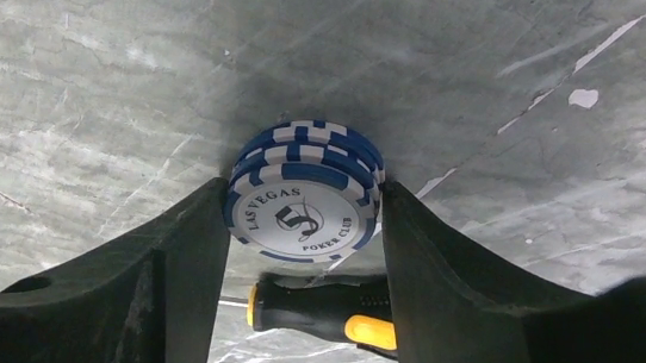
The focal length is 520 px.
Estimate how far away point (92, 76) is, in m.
0.126
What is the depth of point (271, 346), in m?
0.232
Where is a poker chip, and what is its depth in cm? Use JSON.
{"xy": [302, 207], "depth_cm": 12.9}
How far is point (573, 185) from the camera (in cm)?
14.5
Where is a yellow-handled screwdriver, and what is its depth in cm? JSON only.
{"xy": [337, 311], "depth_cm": 17.4}
